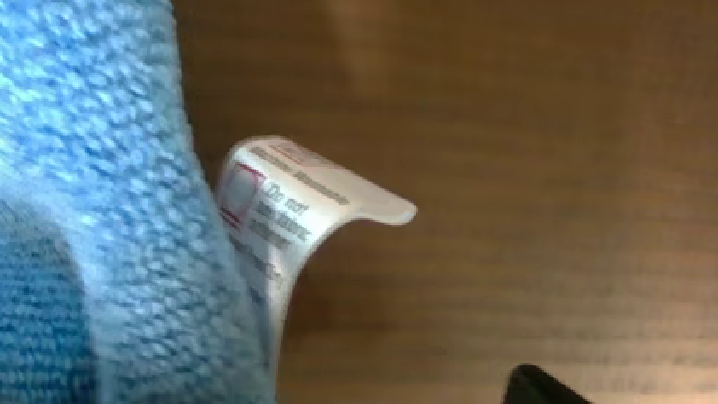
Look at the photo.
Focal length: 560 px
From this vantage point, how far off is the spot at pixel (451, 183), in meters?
0.110 metres
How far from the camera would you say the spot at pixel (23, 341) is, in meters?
0.076 metres
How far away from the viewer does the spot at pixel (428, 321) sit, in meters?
0.111 metres
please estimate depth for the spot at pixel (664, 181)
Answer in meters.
0.123 metres
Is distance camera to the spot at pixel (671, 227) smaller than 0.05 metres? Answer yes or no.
no
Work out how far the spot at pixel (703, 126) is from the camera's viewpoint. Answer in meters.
0.124 metres
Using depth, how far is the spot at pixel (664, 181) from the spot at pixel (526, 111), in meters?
0.036 metres
